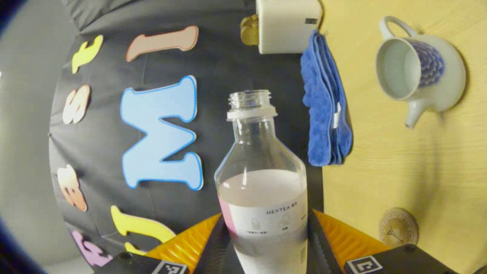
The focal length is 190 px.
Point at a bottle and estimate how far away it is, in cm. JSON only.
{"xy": [260, 177], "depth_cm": 10.2}
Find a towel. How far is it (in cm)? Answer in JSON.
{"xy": [330, 143], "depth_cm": 39.9}
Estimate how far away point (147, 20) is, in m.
0.534
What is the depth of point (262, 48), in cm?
49.9
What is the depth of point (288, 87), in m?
0.552
